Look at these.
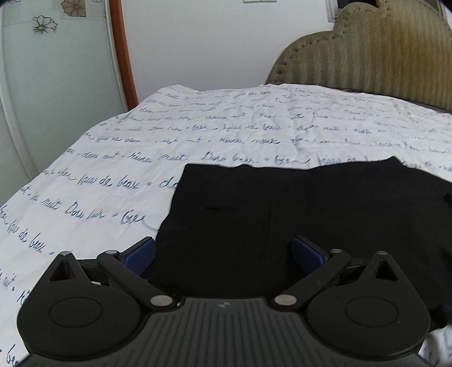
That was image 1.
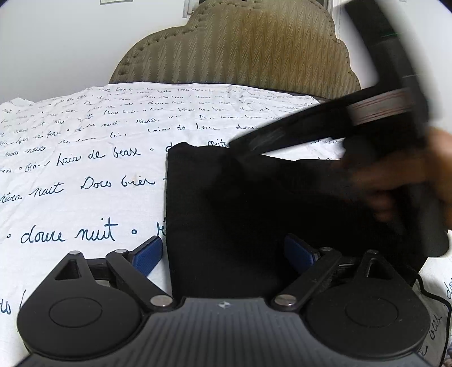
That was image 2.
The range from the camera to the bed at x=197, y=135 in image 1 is 37.3 centimetres.
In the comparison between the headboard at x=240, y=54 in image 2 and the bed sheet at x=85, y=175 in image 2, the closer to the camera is the bed sheet.
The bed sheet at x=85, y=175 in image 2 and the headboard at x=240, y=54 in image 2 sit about 113.8 centimetres from each other.
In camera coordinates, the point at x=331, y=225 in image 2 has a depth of 16.0 centimetres.
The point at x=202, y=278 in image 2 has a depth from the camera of 11.9 centimetres.
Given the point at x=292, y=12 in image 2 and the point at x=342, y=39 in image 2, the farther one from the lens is the point at x=342, y=39 in image 2.
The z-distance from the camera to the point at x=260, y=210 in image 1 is 18.0 centimetres.
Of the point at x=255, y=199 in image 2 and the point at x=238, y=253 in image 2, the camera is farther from the point at x=255, y=199 in image 2.
